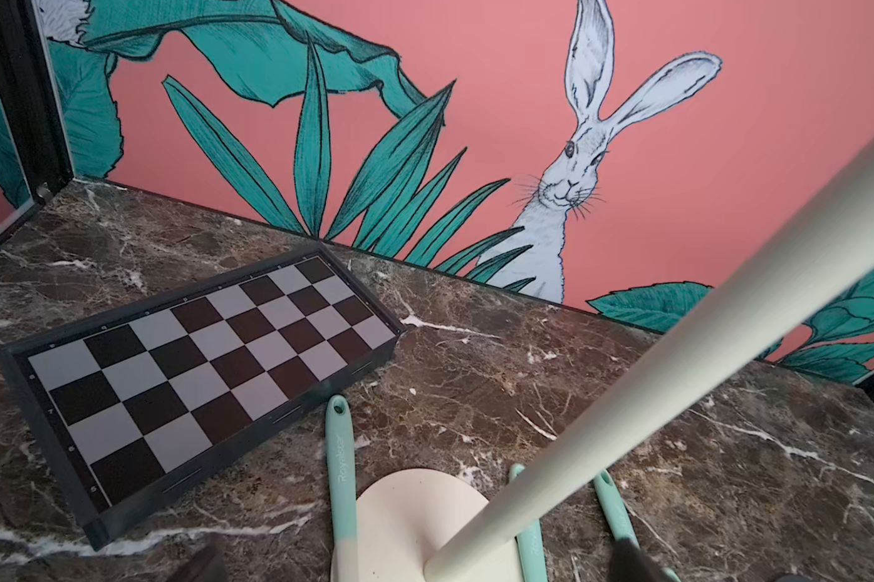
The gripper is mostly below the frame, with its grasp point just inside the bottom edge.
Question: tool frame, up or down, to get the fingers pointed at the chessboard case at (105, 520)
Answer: down

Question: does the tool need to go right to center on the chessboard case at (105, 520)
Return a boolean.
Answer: False

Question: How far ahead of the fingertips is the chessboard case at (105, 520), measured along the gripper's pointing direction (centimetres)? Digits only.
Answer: 9.3

